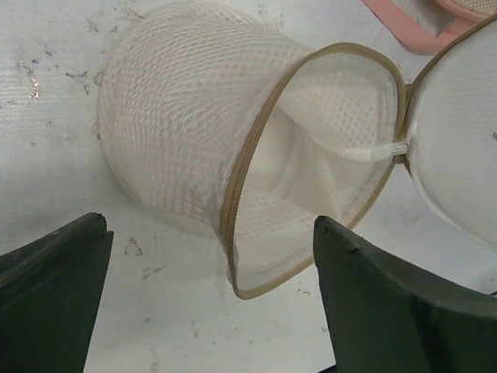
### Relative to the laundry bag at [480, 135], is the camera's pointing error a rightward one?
No

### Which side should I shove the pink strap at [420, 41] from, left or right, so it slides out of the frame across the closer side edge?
Left

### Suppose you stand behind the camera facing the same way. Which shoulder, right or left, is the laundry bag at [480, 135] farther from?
Left

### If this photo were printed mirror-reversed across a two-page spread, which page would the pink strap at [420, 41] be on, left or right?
Left

